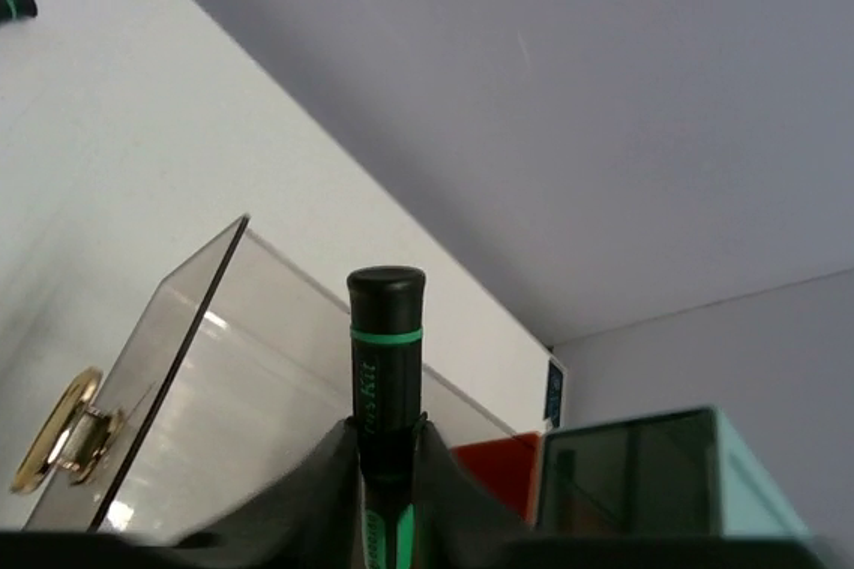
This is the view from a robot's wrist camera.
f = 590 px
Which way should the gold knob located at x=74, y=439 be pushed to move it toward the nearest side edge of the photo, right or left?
left
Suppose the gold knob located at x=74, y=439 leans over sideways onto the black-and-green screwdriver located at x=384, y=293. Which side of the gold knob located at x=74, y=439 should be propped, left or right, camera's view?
right
